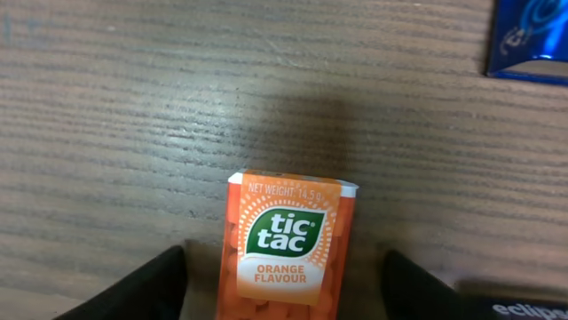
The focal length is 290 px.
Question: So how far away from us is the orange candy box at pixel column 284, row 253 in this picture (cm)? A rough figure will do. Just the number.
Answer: 8

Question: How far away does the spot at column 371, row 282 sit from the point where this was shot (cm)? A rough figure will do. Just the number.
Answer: 10

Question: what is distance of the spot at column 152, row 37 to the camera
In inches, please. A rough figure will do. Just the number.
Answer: 4

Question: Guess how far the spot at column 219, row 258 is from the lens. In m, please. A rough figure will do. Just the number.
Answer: 0.10

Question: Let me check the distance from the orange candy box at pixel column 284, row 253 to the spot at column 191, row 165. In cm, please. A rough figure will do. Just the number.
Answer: 4

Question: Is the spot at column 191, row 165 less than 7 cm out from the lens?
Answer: no

